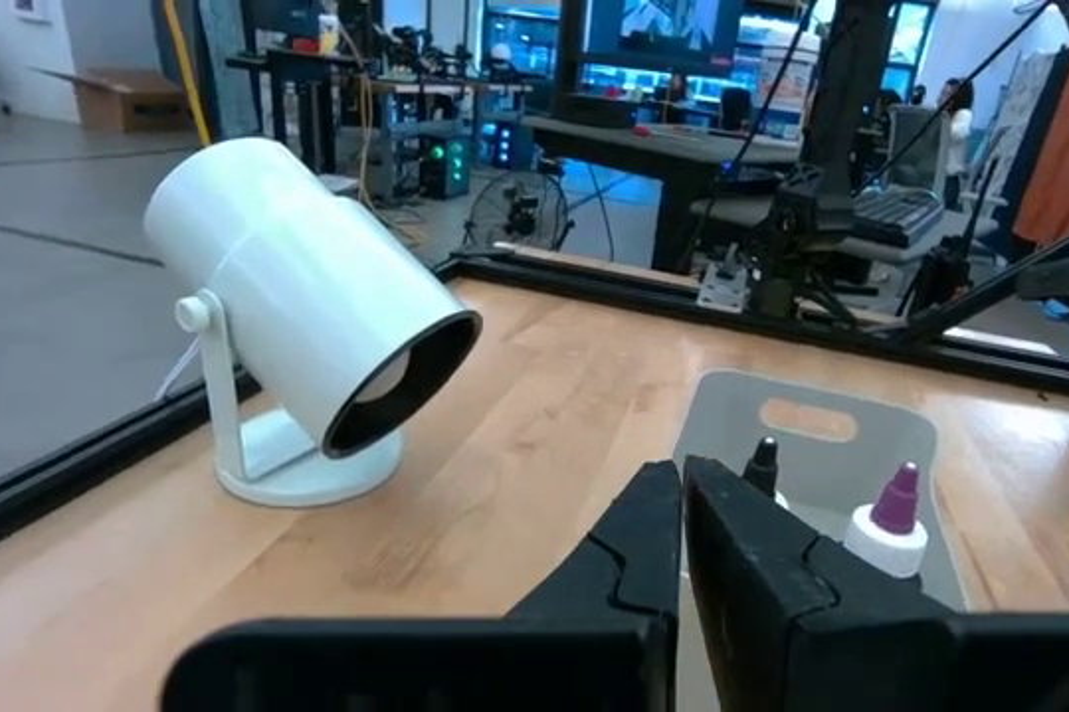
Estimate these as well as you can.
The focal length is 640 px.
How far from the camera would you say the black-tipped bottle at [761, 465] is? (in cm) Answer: about 23.8cm
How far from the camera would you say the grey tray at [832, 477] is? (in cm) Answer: about 41.0cm
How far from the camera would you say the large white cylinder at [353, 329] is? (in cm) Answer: about 30.7cm
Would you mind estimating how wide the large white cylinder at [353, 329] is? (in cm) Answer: about 9.7cm
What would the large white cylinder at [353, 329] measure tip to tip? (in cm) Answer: about 17.3cm
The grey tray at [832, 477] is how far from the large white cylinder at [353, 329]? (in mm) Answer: about 298mm
